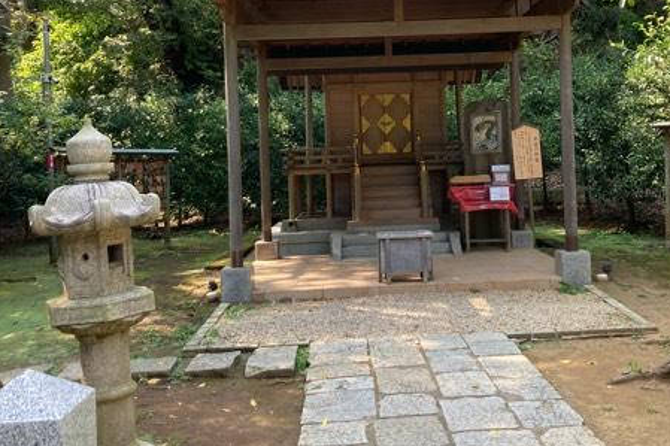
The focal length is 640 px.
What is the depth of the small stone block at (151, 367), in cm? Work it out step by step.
Edge pixels: (130, 367), (176, 364)
True size ≈ 36.8 cm
Size in pixels = sqrt((176 - 130)^2 + (367 - 364)^2) = 46 px
Distance from the camera = focal length * true size / size in pixels = 640 * 36.8 / 46 = 512.0 cm
